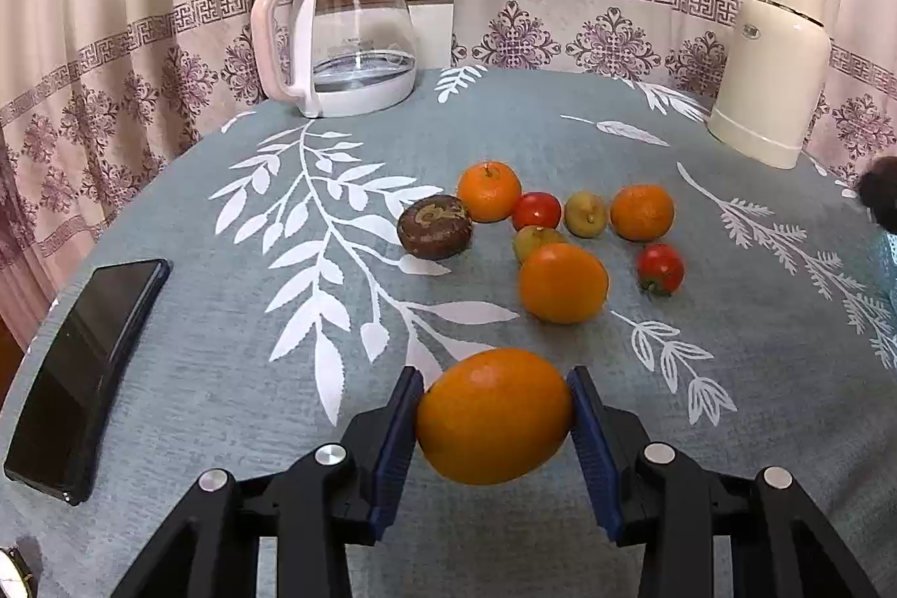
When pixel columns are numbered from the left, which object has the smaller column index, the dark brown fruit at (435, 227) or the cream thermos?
the dark brown fruit
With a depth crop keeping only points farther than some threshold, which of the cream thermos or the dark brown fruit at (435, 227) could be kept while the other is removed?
the cream thermos
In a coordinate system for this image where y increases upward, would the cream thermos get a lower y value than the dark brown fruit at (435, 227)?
no
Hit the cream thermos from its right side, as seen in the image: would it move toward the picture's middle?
yes
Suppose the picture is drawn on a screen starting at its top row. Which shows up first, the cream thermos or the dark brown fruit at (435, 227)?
the cream thermos
